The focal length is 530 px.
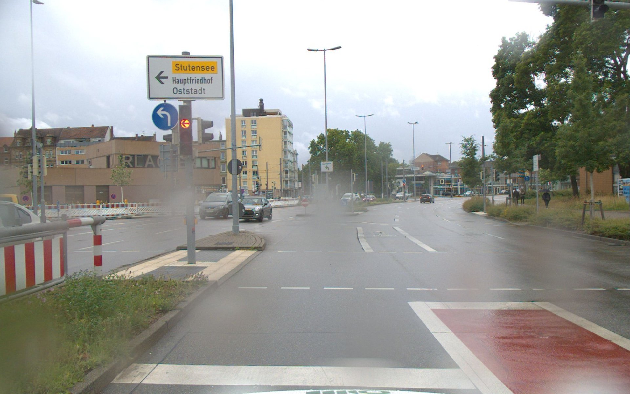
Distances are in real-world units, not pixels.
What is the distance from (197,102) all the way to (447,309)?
7691mm

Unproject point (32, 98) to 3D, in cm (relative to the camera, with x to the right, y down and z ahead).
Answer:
(-1612, -511, 2971)

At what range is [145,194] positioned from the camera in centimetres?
5876

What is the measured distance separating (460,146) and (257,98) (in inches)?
1699

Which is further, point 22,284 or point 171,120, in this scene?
point 171,120

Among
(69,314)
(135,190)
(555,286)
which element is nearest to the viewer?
(69,314)

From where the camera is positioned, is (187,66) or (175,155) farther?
(175,155)

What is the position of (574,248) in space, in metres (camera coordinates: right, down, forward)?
(7.41, 1.50, 15.43)

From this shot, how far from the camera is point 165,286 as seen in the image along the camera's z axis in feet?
27.5

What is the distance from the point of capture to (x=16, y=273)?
5.95 meters

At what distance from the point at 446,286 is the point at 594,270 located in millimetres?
3855

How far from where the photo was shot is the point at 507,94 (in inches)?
1949

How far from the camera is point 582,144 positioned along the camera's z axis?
783 inches

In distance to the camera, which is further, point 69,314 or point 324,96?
point 324,96

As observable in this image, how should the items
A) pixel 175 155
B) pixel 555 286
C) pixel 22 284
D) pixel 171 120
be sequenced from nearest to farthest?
1. pixel 22 284
2. pixel 555 286
3. pixel 171 120
4. pixel 175 155

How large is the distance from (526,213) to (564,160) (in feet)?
29.6

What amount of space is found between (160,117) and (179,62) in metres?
1.25

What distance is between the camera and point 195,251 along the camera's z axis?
48.0ft

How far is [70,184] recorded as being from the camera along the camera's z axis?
5347 cm

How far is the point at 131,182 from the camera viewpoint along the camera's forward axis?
1989 inches

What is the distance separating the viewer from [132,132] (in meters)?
11.7

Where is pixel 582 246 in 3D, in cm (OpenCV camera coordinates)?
(769, 148, 1553)

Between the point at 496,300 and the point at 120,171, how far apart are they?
48.2 m
